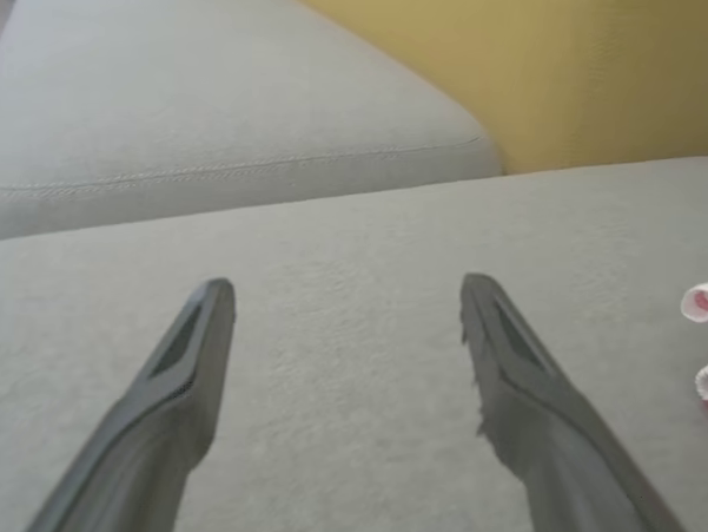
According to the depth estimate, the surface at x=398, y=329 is 273 mm from the camera.
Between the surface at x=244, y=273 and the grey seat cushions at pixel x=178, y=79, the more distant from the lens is the grey seat cushions at pixel x=178, y=79.
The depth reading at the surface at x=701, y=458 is 224 mm.
